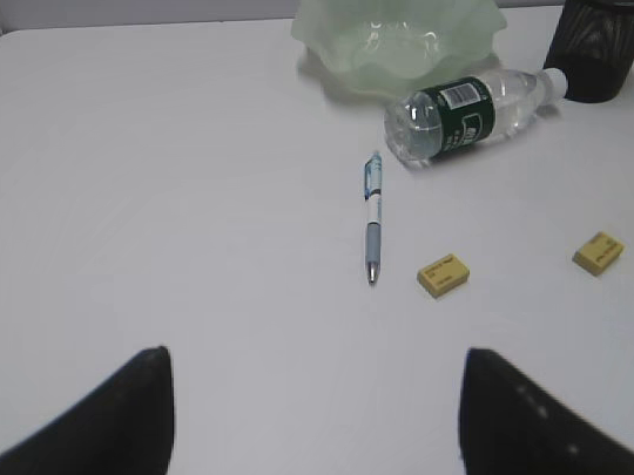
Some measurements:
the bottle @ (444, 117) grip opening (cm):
5.5
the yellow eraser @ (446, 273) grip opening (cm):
2.3
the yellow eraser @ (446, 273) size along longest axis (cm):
3.4
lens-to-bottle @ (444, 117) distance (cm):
48.6
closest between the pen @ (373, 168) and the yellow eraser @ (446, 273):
yellow eraser
